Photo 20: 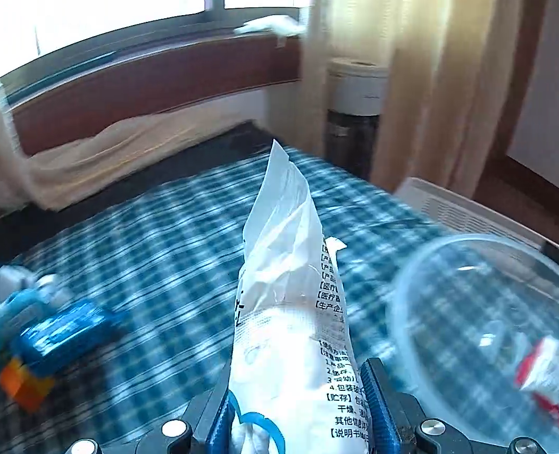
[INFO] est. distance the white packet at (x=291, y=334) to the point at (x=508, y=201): 231.8 centimeters.
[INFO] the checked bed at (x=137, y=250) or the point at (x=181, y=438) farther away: The checked bed at (x=137, y=250).
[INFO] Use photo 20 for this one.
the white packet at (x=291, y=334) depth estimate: 8.8 centimeters.
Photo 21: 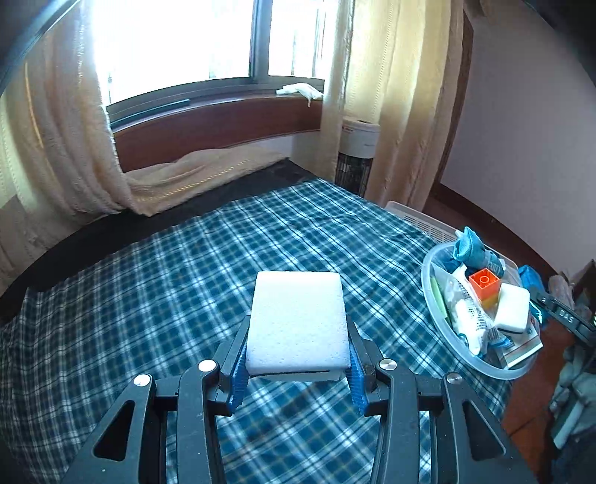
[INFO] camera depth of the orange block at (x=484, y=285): 20.9 centimeters.
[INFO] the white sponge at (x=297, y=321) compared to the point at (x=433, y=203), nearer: The white sponge at (x=297, y=321).
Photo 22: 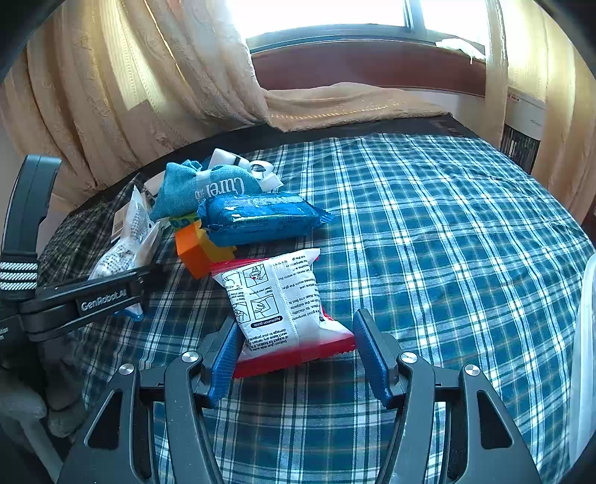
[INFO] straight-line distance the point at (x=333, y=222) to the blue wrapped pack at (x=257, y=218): 7.0 centimeters.
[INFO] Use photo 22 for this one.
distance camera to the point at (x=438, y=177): 20.6 centimeters.
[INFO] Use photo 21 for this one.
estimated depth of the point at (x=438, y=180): 209.2 centimeters.
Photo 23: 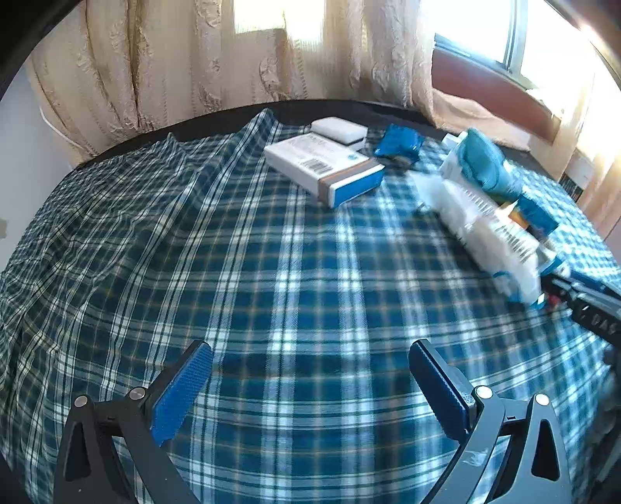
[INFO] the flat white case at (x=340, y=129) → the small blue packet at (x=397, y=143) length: 6.7 centimeters.
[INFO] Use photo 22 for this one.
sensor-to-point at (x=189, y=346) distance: 13.6 centimeters.
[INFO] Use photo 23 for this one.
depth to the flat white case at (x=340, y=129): 23.3 centimeters.
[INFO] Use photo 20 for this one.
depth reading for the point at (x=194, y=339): 23.4 centimeters.
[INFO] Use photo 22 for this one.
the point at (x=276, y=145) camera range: 33.1 centimeters.
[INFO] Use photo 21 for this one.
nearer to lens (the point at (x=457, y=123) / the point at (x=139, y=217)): The point at (x=139, y=217).
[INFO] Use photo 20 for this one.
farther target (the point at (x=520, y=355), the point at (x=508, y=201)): The point at (x=508, y=201).
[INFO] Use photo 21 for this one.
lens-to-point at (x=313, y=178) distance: 47.4 centimeters.
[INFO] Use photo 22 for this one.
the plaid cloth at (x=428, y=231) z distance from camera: 16.1 centimeters.
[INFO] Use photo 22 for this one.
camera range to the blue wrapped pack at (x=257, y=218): 14.5 centimeters.
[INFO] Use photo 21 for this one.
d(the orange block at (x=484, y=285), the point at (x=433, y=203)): 228.3 centimeters.
